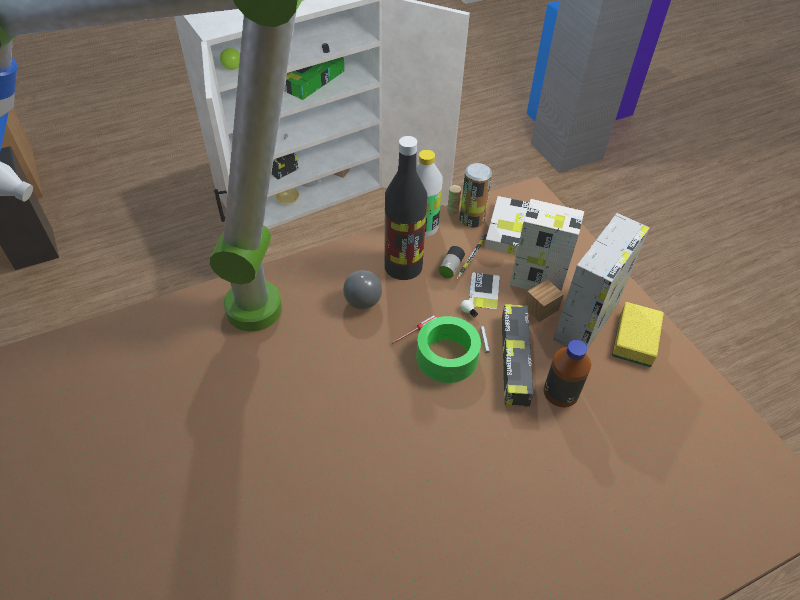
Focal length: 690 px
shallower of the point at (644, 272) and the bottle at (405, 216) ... The bottle at (405, 216)
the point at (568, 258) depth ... 1.24 m
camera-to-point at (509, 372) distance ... 1.16 m
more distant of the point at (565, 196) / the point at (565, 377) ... The point at (565, 196)
